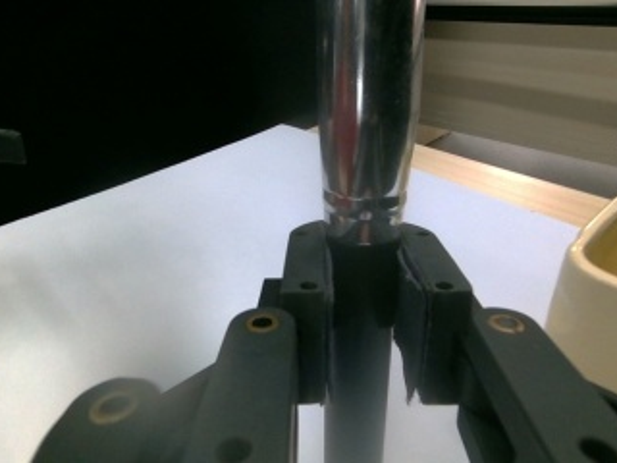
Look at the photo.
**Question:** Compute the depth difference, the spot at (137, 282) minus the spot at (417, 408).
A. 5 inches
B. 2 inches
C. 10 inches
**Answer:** A

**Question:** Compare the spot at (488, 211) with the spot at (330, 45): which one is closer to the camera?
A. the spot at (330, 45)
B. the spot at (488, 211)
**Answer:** A

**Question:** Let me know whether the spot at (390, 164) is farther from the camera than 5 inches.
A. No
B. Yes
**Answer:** A

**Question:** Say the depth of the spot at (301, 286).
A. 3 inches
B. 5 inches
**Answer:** A

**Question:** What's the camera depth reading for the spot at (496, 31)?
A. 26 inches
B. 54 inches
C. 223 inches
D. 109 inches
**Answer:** B

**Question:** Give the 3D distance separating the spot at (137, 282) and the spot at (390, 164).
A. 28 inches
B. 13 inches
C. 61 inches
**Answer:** B

